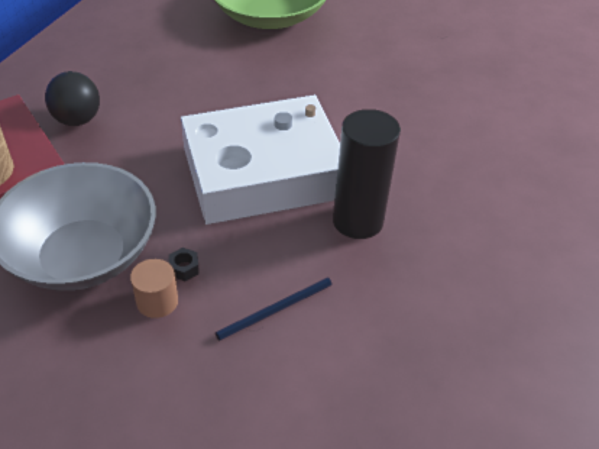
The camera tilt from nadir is 44°.
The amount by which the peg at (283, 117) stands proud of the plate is 7 millimeters.
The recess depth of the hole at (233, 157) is 12 millimeters.
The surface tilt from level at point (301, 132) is 0°.
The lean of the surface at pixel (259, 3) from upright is 90°.
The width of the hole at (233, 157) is 26 millimeters.
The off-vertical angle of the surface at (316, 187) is 0°.
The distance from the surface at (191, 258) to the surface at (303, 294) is 80 millimeters.
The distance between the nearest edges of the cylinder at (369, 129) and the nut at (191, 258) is 100 millimeters.
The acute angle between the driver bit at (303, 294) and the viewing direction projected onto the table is 55°.
